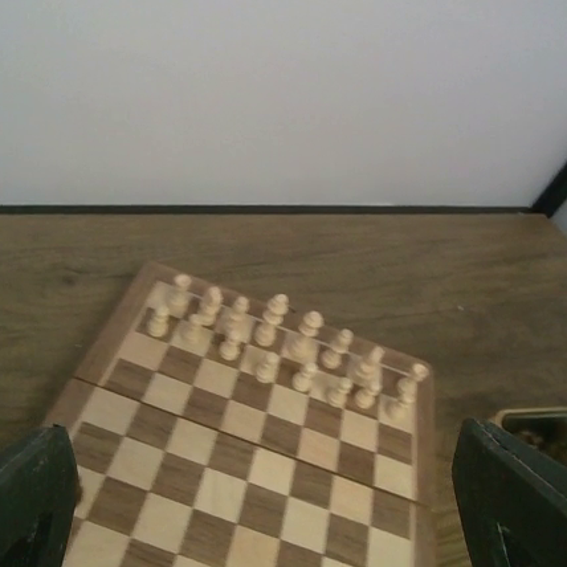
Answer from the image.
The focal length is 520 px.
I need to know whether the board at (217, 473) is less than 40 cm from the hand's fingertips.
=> Yes.
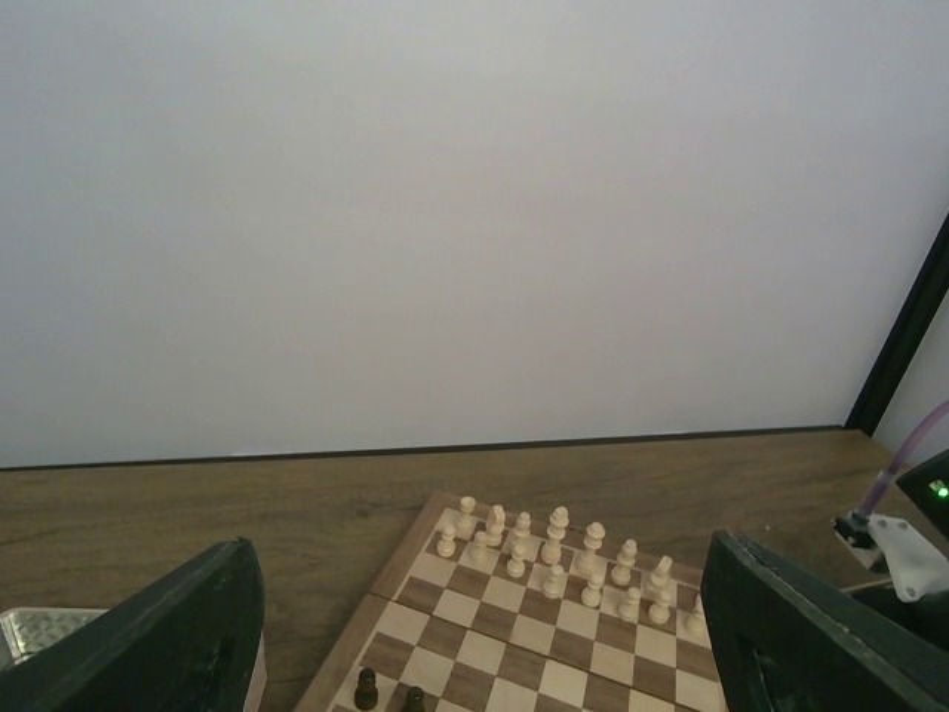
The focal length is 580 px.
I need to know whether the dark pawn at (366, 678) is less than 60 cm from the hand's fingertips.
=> Yes.
